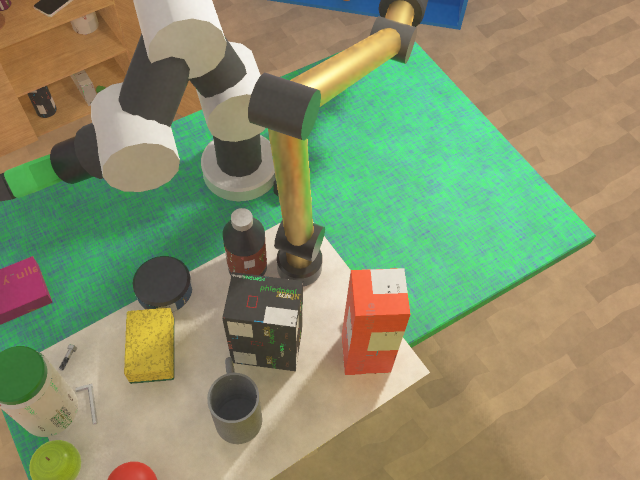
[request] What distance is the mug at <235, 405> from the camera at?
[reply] 97.3 cm, roughly.
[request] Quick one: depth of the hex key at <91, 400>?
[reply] Somewhere near 96.8 cm.
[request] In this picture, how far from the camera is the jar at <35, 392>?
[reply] Somewhere near 83.4 cm.
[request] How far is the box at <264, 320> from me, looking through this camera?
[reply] 87.4 cm.
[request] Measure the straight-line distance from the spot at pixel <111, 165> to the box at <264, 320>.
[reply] Somewhere around 27.1 cm.
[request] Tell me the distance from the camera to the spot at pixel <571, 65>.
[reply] Somewhere near 244.5 cm.
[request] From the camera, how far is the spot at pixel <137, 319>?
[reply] I'd estimate 99.8 cm.
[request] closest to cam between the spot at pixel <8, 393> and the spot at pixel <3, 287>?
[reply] That would be the spot at pixel <8, 393>.
